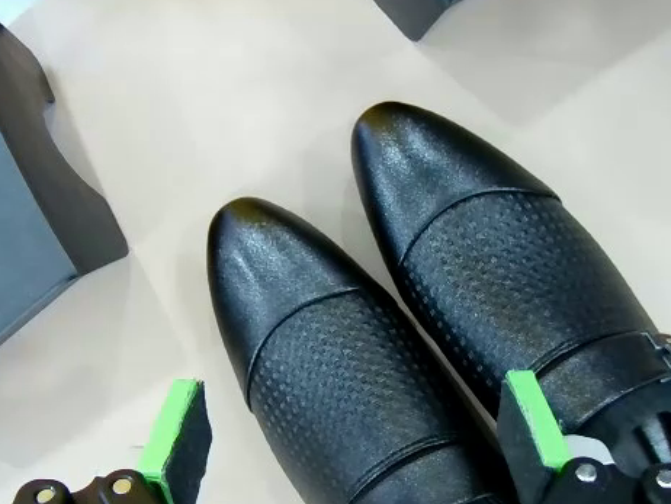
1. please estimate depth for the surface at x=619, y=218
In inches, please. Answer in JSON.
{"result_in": 9.4}
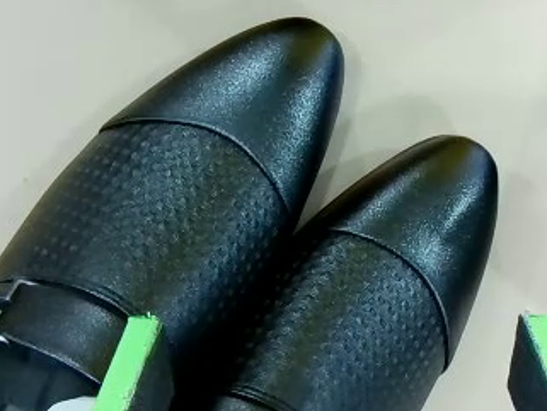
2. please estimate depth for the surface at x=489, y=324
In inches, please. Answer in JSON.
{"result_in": 10.6}
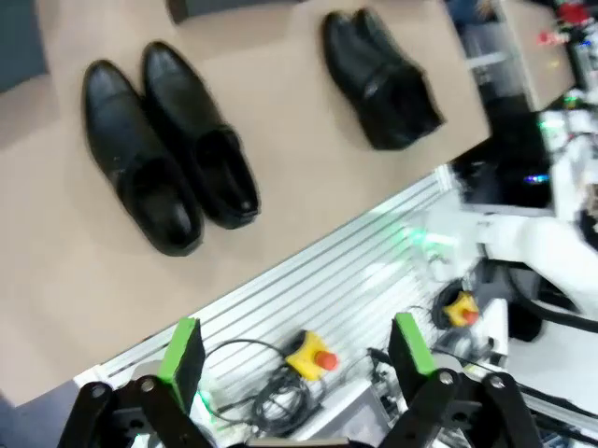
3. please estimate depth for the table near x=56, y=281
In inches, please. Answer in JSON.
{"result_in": 14.1}
